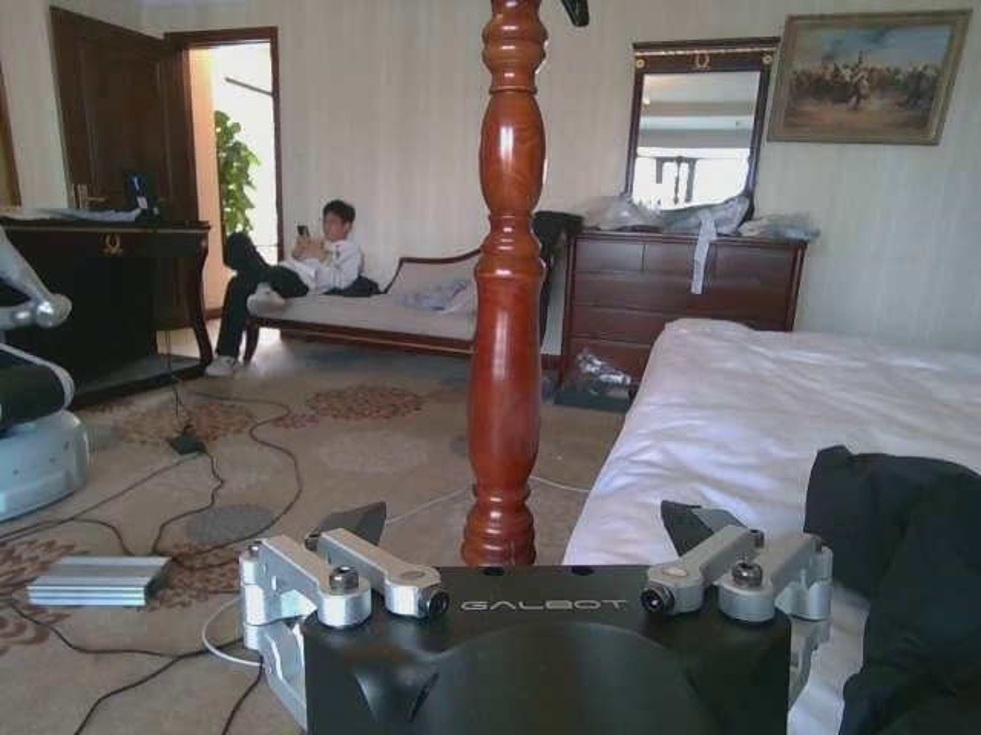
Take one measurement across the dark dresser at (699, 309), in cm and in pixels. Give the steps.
True size ≈ 114.5 cm
Edge pixels: (566, 303), (794, 314)
Size in the image = √((794 − 566)² + (314 − 303)²) = 228 px
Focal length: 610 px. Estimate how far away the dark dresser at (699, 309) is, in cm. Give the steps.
Distance from the camera = focal length × true size / size in the image = 610 × 114.5 / 228 = 306.3 cm
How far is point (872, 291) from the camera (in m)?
3.275
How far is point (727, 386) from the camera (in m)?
1.018
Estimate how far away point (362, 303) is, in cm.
348.8
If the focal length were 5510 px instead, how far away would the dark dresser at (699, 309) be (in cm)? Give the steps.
Distance from the camera = focal length × true size / size in the image = 5510 × 114.5 / 228 = 2767.1 cm
